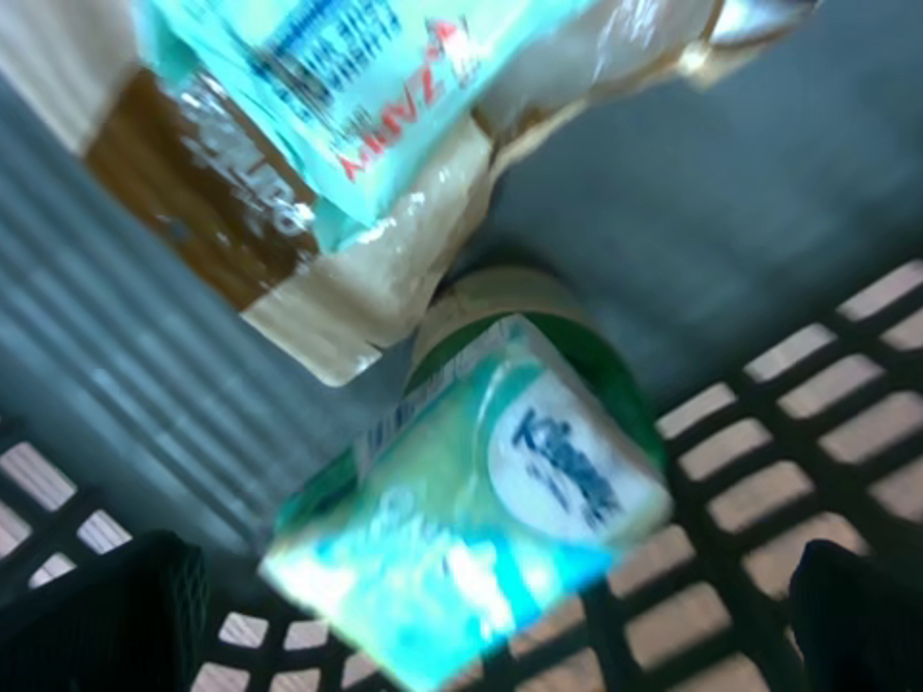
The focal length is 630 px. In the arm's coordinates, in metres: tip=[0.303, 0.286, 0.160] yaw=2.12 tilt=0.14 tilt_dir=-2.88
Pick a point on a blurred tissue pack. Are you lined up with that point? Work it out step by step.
Blurred tissue pack: pixel (489, 489)
Going straight down, the gripper lands at: (481, 483)
Offset right in the image ≈ 0.002 m
Offset up in the image ≈ -0.001 m
Image right, in the arm's axes = (cos(yaw), sin(yaw)) = (cos(2.12), sin(2.12)) = (-0.522, 0.853)
Image up, in the arm's axes = (-sin(yaw), cos(yaw)) = (-0.853, -0.522)
Move = offset right × image right + offset up × image up = 0.002 × (-0.522, 0.853) + (-0.001) × (-0.853, -0.522) = (0.000, 0.002) m
Target = tip + move = (0.303, 0.286) + (0.000, 0.002) = (0.303, 0.288) m
Length of the move = √(0.000² + 0.002²) = 0.002 m
Lined up (within 0.02 m)? 0.002 < 0.02, so yes
